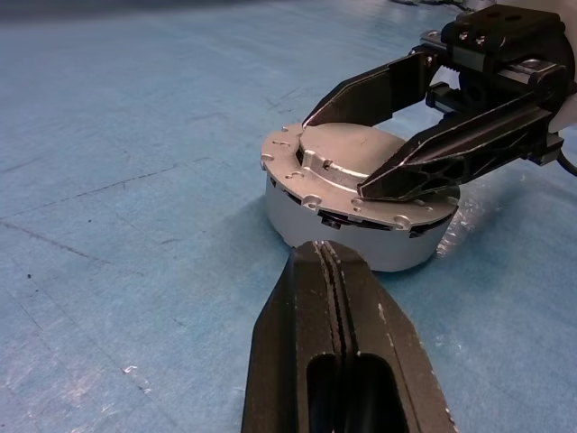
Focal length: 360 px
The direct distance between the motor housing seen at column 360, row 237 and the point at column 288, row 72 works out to 28.0 centimeters.
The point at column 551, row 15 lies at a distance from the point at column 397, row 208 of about 10.3 centimeters.
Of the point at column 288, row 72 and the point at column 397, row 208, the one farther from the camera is the point at column 288, row 72.
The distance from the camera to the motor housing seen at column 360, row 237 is 14.3 centimeters.
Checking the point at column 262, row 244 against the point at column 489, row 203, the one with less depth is the point at column 262, row 244.
